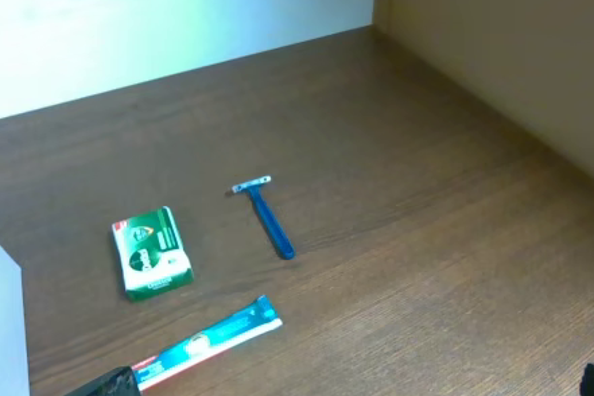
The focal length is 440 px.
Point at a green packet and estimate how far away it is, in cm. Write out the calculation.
Location: (154, 260)
Opposite edges: (120, 263), (180, 243)
Size in the image = sqrt((180 - 120)^2 + (263 - 243)^2) = 63 px
Physical size ≈ 5.5 cm
Depth = focal length * physical size / size in the image = 440 * 5.5 / 63 = 38.4 cm
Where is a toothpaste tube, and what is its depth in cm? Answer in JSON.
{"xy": [255, 319], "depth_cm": 38.2}
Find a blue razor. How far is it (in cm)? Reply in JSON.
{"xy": [249, 186], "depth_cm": 49.8}
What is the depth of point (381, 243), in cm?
45.8
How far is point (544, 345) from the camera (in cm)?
38.5
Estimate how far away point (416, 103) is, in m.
0.64
